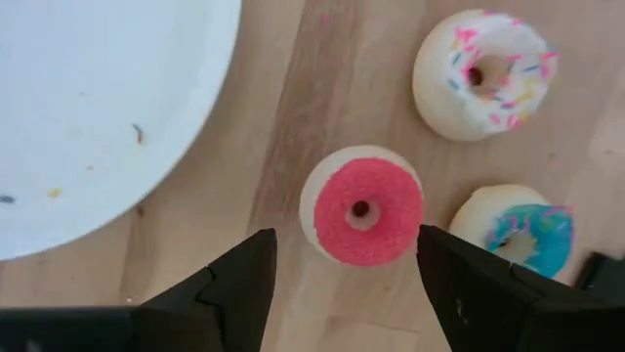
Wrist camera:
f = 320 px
[request] If the tiny pink-white donut at (x=485, y=72) and the tiny red donut at (x=361, y=204) were packed into a tray keeping their left-to-right order from the photo, which end would the tiny red donut at (x=361, y=204) go in, left or right?
[reply] left
[request] Turn the picture a quarter turn counterclockwise: would the tiny pink-white donut at (x=485, y=72) be above or below the tiny red donut at (x=361, y=204)?
[reply] above
